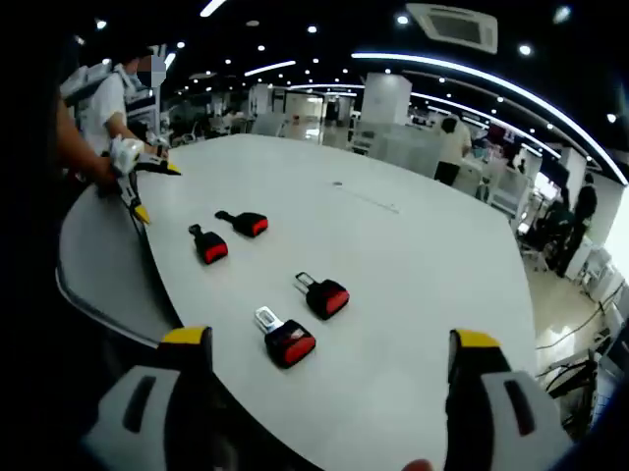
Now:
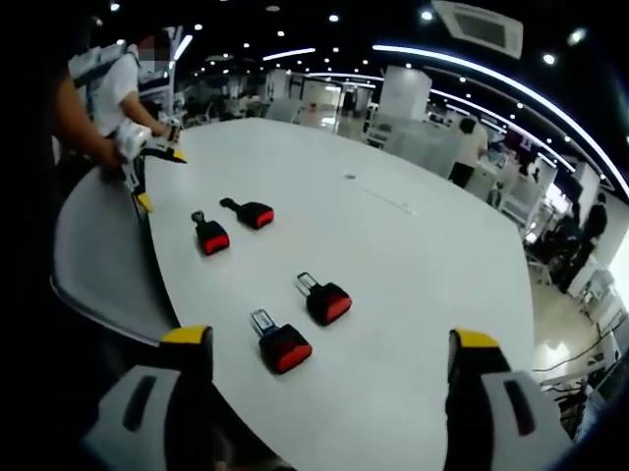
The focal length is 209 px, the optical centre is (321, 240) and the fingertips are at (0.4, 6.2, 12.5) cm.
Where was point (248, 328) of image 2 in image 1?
[252, 326]
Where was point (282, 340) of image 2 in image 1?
[286, 336]
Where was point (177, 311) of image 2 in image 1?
[181, 316]
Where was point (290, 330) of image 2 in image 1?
[293, 325]
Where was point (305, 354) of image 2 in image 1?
[309, 347]
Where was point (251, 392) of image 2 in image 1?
[259, 387]
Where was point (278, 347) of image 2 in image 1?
[282, 342]
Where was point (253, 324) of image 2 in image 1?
[256, 322]
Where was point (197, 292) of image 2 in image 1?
[199, 298]
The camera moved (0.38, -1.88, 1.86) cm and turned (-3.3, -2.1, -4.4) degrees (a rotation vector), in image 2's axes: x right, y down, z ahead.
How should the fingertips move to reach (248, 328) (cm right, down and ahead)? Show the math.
In image 1: (252, 326)
Lens distortion: large, but it has little effect on this depth
Corrected for the turn = (252, 326) rotated by (3.3, 2.1, 4.4) degrees = (256, 306)
Parallax in y = 306 - 328 = -22 px
Pixels from centre = 306 - 240 = 66 px
Depth = (focal length × move down - pixels from centre × move ahead) / parallax = (209 × (-1.88) - 66 × 1.86) / (-22) = (-392.92 - 122.76) / (-22) = -515.68 / (-22) = 23.4 cm
Right of the camera ≈ -9.3 cm
Down from the camera ≈ 11.1 cm
Offset = (right, down, depth) - fingertips = (-9.3, 11.1, 23.4) - (0.4, 6.2, 12.5) = (-9.7, 4.9, 10.9) cm
Between the fingers? no
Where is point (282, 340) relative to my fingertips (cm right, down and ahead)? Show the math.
In image 1: (286, 336)
Lens distortion: too large to triangulate
Estimated depth ≈ 21.1 cm
Right of the camera ≈ -4.3 cm
Down from the camera ≈ 11.3 cm
Offset = (right, down, depth) - fingertips = (-4.3, 11.3, 21.1) - (0.4, 6.2, 12.5) = (-4.7, 5.1, 8.6) cm
Between the fingers? no
